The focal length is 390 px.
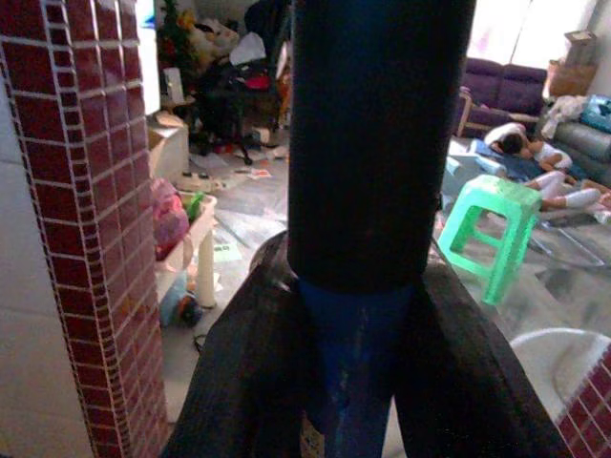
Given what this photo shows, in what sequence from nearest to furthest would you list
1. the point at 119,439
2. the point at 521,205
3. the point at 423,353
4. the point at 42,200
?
the point at 423,353, the point at 42,200, the point at 119,439, the point at 521,205

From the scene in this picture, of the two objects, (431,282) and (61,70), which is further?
(61,70)

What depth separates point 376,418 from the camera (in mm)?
78

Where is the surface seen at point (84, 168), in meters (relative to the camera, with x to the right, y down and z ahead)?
(-0.242, -0.063, 0.429)

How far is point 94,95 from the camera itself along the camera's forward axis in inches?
16.70

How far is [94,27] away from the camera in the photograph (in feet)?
1.340

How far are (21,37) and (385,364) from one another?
45.0 cm

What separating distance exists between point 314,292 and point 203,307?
48.93 inches

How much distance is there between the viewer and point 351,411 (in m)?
0.074

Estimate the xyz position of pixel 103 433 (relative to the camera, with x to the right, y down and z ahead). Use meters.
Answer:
(-0.333, 0.347, 0.649)

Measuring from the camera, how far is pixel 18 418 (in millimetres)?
665

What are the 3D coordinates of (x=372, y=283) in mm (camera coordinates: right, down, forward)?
(11, 9, 63)

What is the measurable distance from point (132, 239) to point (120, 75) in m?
0.226

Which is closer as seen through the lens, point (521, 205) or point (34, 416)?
point (34, 416)

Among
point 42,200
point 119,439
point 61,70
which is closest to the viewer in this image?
point 61,70

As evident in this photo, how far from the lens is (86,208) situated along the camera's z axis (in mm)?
449

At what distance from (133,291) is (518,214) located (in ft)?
4.007

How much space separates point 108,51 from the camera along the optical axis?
441mm

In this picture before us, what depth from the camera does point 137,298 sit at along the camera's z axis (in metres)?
0.626

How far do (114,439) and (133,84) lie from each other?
57.0cm

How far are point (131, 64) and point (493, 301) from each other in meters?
1.390

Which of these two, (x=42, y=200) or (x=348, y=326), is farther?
(x=42, y=200)

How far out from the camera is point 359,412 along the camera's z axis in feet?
0.243
